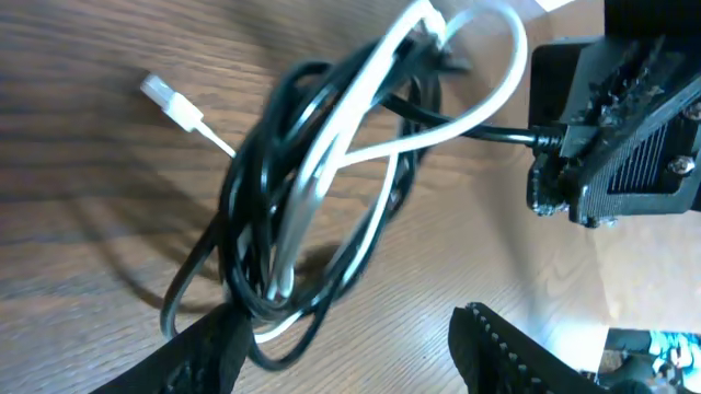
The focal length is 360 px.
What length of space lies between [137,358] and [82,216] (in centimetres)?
6.0

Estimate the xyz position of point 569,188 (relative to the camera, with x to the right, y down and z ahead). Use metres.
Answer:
(0.067, -0.003, 0.109)

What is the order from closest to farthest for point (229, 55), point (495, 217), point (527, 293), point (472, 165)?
point (229, 55) → point (472, 165) → point (495, 217) → point (527, 293)

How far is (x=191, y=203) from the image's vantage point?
166mm

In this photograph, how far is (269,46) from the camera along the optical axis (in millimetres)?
215

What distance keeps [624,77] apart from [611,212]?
2.21 inches

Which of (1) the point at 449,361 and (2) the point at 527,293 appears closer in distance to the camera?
(1) the point at 449,361

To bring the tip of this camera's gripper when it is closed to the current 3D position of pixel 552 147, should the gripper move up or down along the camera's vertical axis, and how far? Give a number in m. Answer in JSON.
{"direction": "up", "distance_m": 0.049}

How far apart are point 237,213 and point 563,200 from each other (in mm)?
99

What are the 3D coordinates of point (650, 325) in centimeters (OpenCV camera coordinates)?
(73.1, 31.6, 86.6)

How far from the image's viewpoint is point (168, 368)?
0.200ft

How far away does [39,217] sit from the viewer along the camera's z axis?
0.125 m

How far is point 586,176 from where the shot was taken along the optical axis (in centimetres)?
10.7

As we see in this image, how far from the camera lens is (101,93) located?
145 millimetres

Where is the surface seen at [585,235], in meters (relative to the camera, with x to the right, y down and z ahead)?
(0.548, 0.091, 0.833)

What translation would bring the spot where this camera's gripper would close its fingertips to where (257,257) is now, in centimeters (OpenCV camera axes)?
(-2.5, -1.7, 0.1)

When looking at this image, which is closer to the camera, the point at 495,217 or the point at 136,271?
the point at 136,271

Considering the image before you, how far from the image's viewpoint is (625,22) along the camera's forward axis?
0.143 metres

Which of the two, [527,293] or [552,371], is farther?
[527,293]

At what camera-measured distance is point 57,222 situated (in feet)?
0.421

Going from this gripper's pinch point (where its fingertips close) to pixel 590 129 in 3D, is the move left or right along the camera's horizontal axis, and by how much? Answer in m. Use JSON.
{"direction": "right", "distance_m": 0.075}

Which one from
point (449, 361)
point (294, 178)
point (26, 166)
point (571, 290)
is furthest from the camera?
point (571, 290)

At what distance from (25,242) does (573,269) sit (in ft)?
2.637

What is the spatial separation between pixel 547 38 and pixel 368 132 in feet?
2.588

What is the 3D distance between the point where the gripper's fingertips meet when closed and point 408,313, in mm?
195

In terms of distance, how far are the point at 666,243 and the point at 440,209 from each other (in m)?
0.799

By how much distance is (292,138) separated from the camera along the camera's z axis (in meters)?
0.092
